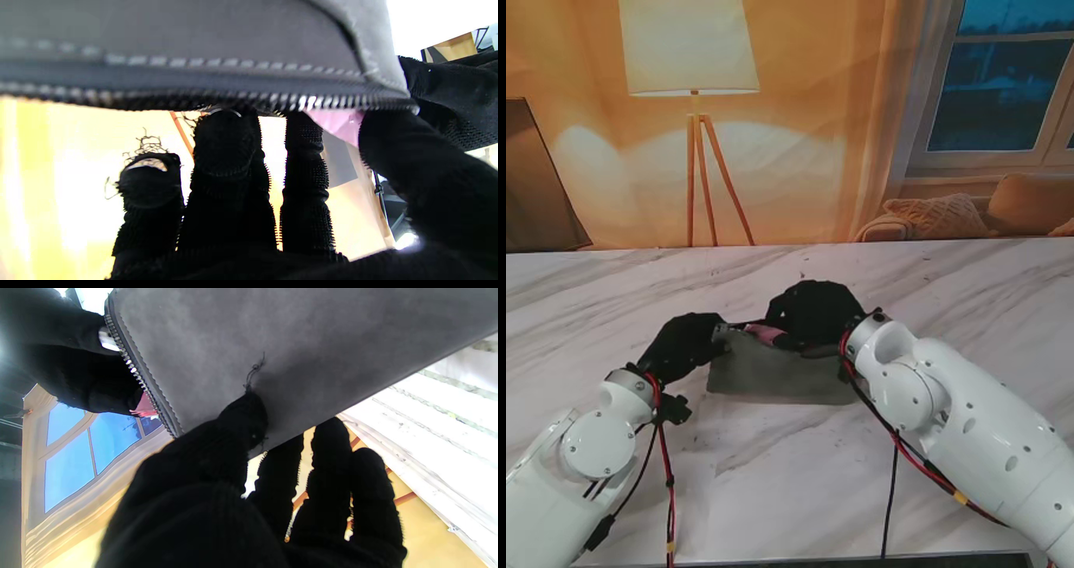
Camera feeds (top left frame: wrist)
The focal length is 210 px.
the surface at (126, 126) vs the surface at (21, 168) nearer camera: The surface at (21, 168).
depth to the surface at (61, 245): 12.6 in.
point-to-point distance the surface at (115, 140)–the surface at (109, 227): 6.1 in.
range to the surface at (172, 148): 18.1 in.
